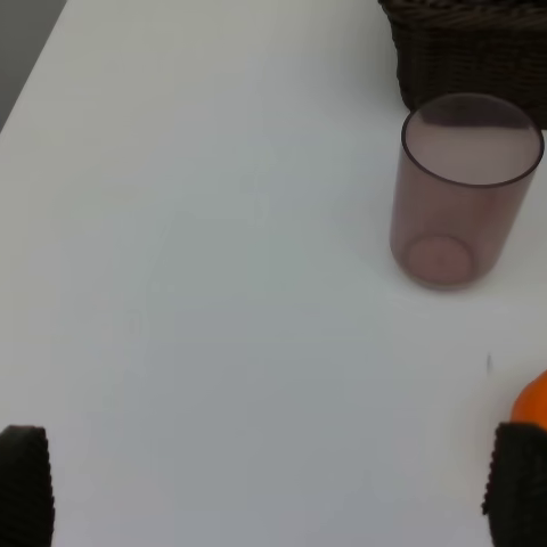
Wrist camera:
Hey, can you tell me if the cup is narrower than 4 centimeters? Nope
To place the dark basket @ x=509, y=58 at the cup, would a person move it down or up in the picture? down
